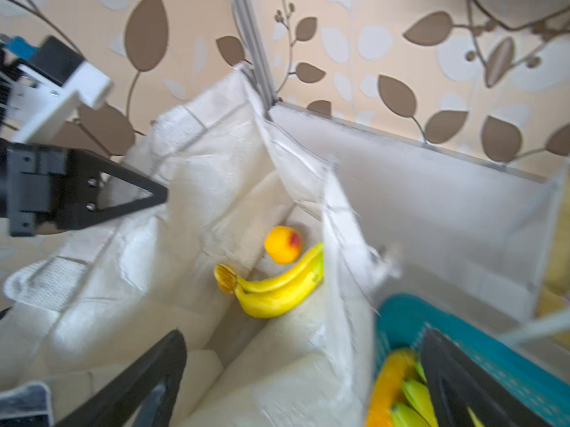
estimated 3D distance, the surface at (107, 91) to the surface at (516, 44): 55 centimeters
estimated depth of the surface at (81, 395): 17 centimeters
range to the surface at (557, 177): 26 centimeters
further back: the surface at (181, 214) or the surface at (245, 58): the surface at (245, 58)
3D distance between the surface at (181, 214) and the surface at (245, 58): 60 centimeters
